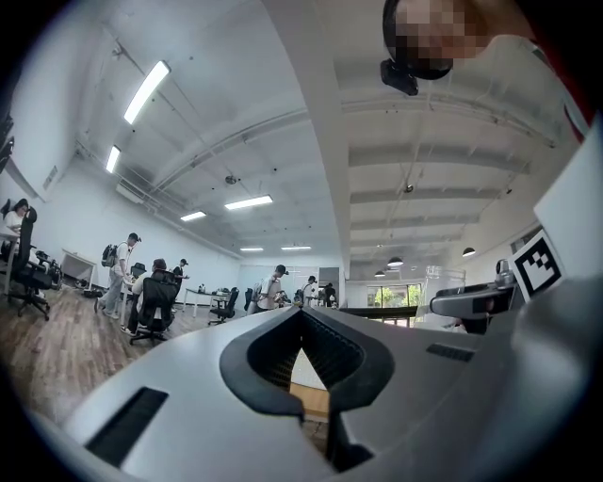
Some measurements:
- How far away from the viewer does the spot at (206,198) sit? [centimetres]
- Looks like 400.4cm.
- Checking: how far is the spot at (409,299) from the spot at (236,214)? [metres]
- I get 7.802m.
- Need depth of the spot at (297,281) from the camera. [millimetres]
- 5862mm from the camera.
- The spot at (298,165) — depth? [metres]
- Maybe 2.865m.
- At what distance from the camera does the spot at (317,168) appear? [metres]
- Depth: 2.909m.
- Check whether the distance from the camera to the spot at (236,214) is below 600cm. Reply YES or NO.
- YES
